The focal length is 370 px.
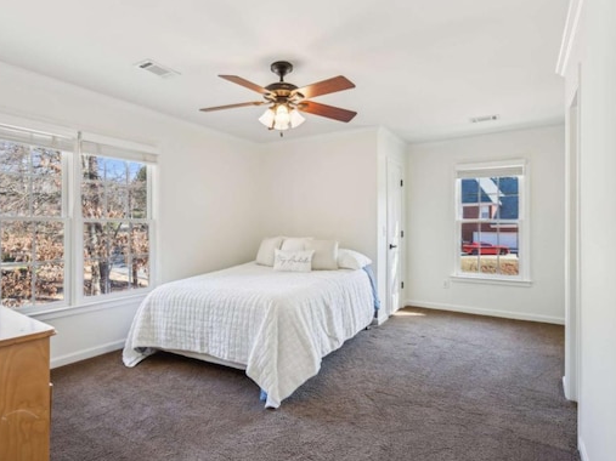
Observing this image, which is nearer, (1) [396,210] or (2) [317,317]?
(2) [317,317]

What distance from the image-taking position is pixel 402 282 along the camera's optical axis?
552cm

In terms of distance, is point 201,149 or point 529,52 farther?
point 201,149

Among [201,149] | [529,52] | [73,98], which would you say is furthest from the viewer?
[201,149]

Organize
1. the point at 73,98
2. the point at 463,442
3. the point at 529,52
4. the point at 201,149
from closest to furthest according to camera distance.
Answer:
the point at 463,442, the point at 529,52, the point at 73,98, the point at 201,149

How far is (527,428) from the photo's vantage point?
2.31 metres

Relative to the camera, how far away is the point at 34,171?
306 centimetres

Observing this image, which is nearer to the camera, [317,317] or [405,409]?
[405,409]

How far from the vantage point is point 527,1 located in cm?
205

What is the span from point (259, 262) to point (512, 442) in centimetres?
317

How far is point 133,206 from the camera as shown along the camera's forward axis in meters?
3.79

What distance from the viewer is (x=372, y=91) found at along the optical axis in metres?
3.38

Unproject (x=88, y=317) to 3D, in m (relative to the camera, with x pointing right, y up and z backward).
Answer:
(-2.04, -0.80, -3.37)

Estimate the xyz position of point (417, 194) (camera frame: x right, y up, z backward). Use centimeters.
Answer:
(161, 53, -552)

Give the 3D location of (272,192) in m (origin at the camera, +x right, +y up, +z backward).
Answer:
(-0.52, 0.56, -5.44)

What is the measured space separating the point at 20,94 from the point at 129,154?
38.7 inches

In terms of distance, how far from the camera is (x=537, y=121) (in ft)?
14.6

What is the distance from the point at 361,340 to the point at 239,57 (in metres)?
2.99

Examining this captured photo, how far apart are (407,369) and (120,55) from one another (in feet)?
11.0

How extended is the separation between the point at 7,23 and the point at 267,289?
2461 millimetres

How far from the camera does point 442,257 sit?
535 cm

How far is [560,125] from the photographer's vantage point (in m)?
4.58

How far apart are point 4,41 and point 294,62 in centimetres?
196
